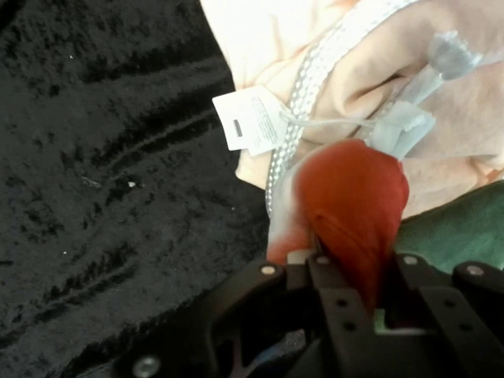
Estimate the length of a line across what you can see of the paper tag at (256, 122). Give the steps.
True size ≈ 3.7 cm
Edge pixels: (245, 88), (266, 152)
Size in the image = √((266 − 245)² + (152 − 88)²) = 67 px
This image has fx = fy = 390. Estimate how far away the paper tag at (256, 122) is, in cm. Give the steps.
Distance = focal length × true size ÷ size in the image = 390 × 3.7 ÷ 67 = 21.5 cm
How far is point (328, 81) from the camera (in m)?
0.19
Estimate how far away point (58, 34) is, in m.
0.25
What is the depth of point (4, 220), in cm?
29.1
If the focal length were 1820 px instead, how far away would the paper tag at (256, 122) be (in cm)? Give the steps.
Distance = focal length × true size ÷ size in the image = 1820 × 3.7 ÷ 67 = 100.5 cm
